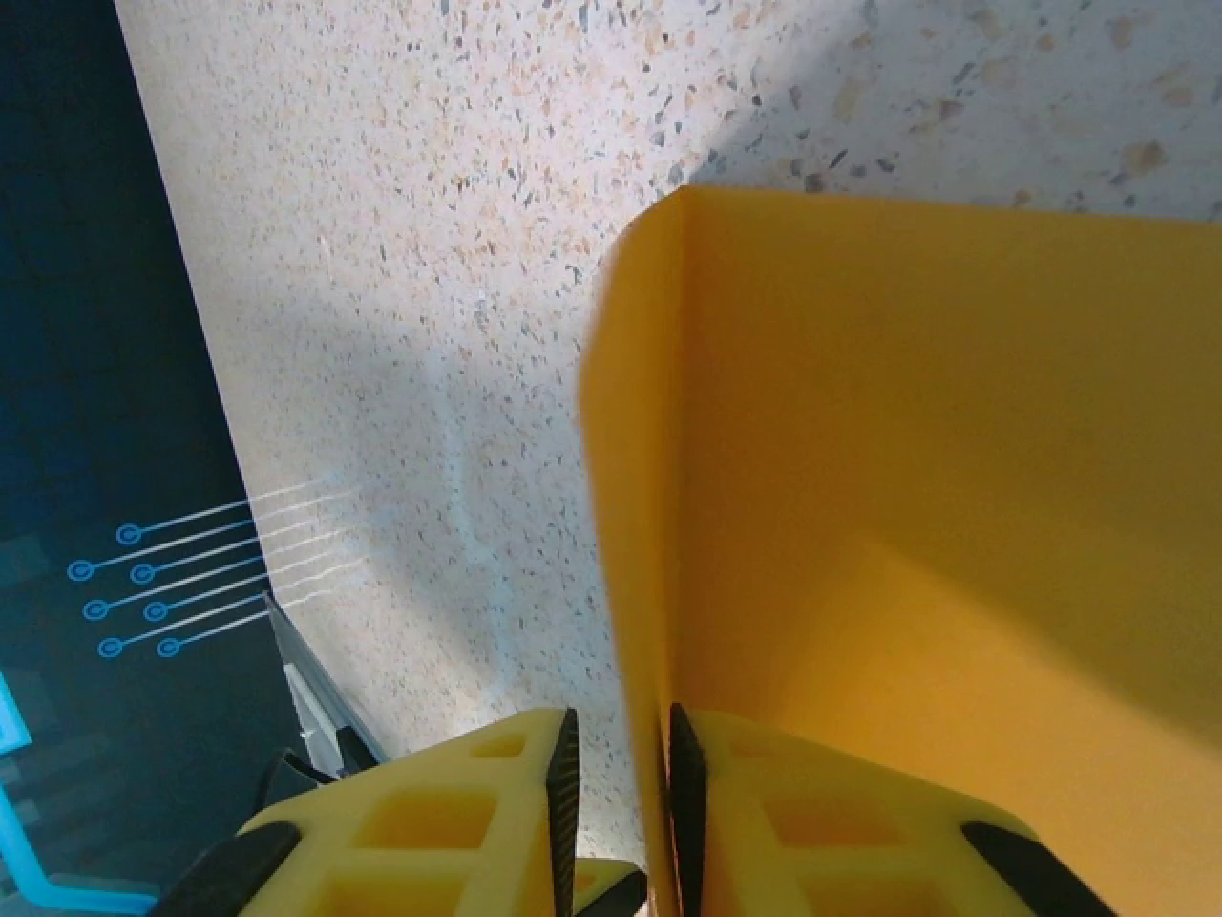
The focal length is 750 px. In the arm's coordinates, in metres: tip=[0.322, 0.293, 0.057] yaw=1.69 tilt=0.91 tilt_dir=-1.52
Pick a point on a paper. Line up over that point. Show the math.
Paper: pixel (917, 480)
Where the gripper would land: (852, 611)
Gap right in the image ≈ 0.007 m
Gap up in the image ≈ 0.025 m
Image right, in the arm's axes = (cos(yaw), sin(yaw)) = (cos(1.69), sin(1.69)) = (-0.119, 0.993)
Image up, in the arm's axes = (-sin(yaw), cos(yaw)) = (-0.993, -0.119)
Move = gap right * image right + gap up * image up = 0.007 * (-0.119, 0.993) + 0.025 * (-0.993, -0.119) = (-0.026, 0.004) m
Goal = tip + move = (0.322, 0.293) + (-0.026, 0.004) = (0.296, 0.297) m
Distance to move = sqrt((-0.026)^2 + 0.004^2) = 0.026 m
Lined up already (within 0.02 m)? 0.026 >= 0.02, so no
